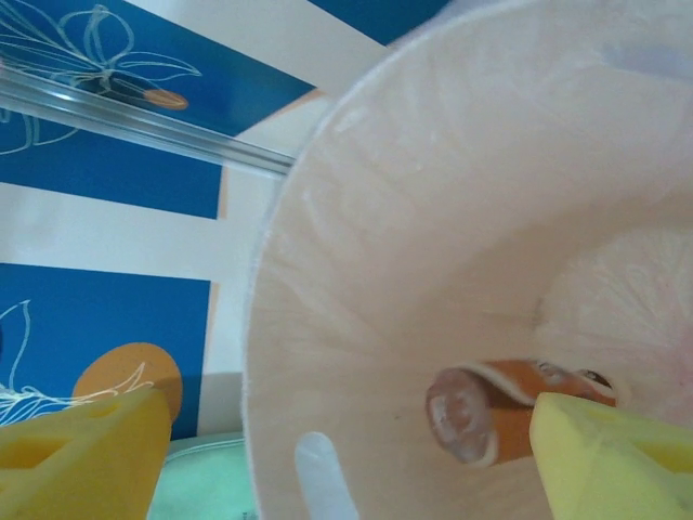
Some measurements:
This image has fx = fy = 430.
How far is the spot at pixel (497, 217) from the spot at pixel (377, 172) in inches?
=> ~4.4 inches.
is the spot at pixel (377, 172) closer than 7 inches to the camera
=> No.
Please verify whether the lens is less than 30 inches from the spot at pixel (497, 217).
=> Yes.
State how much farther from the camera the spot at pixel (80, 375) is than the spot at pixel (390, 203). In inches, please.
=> ~13.6 inches.
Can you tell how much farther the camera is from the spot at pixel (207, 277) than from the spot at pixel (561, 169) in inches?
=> ~18.9 inches.
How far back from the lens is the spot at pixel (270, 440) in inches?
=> ~9.5 inches.
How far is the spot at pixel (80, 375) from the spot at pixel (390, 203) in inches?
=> ~22.6 inches.
